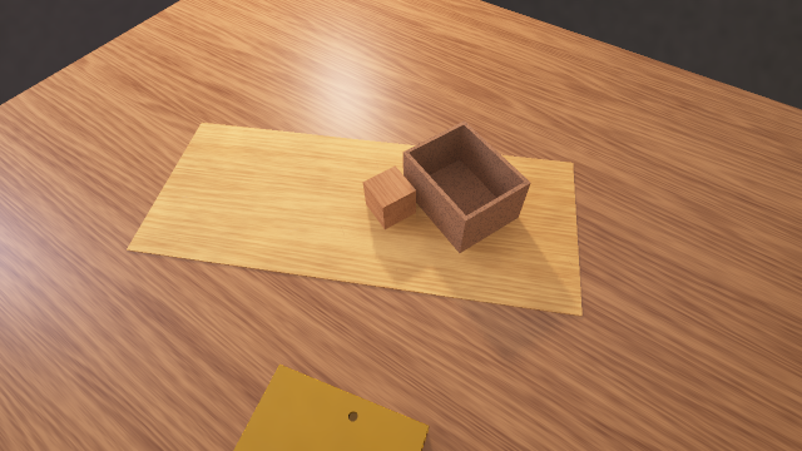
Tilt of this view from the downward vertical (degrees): 34°
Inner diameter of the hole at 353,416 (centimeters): 0.8 cm
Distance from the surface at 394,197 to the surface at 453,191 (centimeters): 8.8 cm
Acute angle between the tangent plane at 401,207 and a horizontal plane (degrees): 90°
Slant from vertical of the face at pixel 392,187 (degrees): 90°
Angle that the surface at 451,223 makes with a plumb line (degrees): 0°
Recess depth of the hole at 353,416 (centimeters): 0.6 cm
